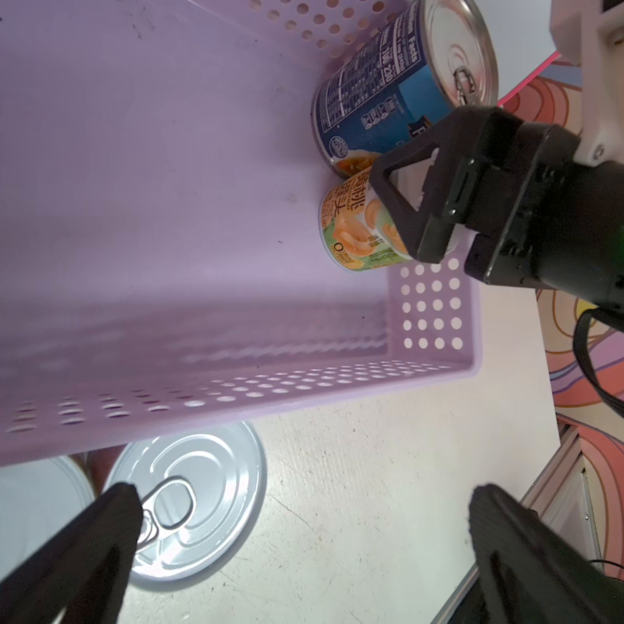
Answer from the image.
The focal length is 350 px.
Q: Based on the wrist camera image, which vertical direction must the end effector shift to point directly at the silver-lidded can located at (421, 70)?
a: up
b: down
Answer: a
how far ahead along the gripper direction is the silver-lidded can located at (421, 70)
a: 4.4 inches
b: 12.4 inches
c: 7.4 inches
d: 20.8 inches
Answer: c
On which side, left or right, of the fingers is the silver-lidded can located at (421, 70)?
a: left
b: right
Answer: b
